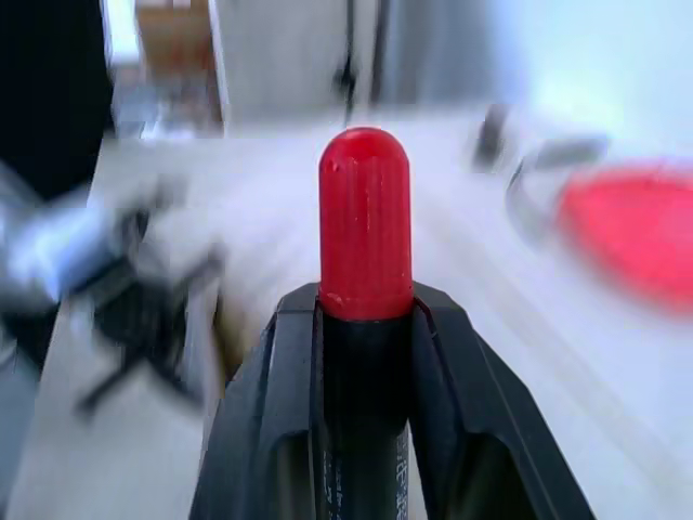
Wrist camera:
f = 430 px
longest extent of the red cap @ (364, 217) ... 0.04 m
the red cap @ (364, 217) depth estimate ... 0.08 m
